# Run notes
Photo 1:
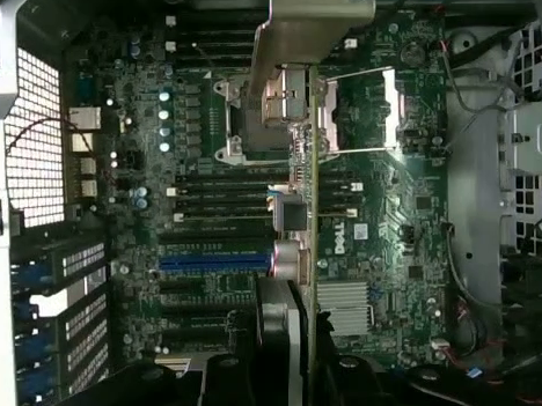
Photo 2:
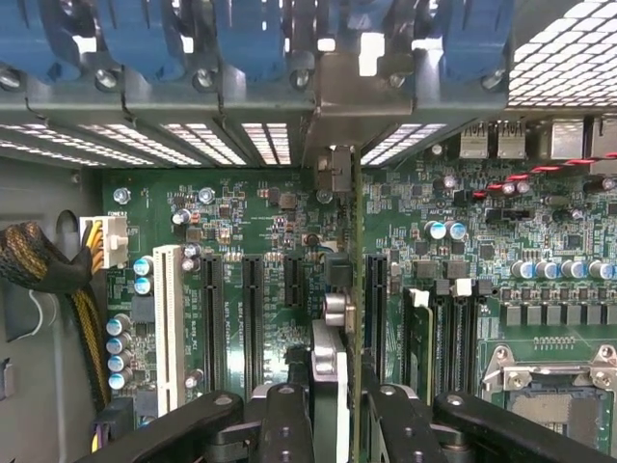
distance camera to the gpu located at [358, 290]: 12.5 cm.
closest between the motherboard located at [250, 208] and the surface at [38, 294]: The surface at [38, 294].
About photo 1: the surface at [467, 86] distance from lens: 40.2 cm.
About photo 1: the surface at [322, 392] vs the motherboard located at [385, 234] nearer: The surface at [322, 392].
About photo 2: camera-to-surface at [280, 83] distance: 8.0 cm.
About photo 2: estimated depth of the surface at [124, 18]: 6.5 cm.
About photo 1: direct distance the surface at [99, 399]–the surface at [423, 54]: 36.9 cm.
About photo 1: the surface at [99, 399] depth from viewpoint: 8.9 cm.
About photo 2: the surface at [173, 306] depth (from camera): 18.1 cm.
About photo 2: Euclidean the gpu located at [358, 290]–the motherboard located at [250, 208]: 8.6 cm.
